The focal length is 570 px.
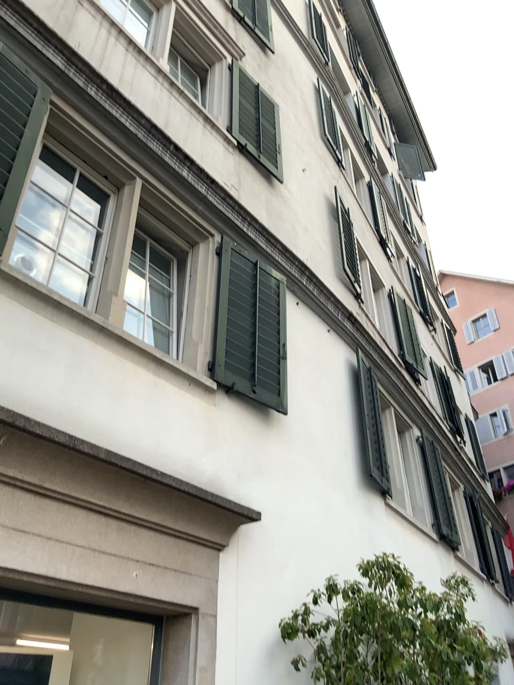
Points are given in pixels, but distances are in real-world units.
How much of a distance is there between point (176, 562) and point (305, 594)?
1.21 metres

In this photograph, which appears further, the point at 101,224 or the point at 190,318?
the point at 190,318

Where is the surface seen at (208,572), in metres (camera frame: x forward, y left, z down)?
(3.29, 0.28, 1.33)

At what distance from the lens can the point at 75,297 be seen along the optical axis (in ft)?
11.4

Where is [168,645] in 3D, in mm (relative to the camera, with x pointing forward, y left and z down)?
(3045, 474, 1614)

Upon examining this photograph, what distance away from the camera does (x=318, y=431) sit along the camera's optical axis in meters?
4.93

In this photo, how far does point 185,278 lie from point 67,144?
123 centimetres

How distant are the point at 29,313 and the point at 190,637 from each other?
6.24 ft

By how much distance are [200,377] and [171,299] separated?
27.3 inches

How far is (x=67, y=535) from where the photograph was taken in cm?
261

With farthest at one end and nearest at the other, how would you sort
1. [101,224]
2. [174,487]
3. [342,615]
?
[101,224]
[342,615]
[174,487]

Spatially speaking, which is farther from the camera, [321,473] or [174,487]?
[321,473]

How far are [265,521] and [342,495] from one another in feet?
4.11

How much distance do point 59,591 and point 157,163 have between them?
9.52 feet

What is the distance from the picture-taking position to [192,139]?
482cm

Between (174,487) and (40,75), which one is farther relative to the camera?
(40,75)

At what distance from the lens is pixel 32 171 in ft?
11.3

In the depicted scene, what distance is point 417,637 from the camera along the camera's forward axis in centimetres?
327

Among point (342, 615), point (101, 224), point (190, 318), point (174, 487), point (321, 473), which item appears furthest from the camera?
point (321, 473)

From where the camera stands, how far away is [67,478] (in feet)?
8.66

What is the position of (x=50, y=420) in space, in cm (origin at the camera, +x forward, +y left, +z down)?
(280, 101, 39)

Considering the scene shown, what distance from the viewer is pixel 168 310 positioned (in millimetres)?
4137

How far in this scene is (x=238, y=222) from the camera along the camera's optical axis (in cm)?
478
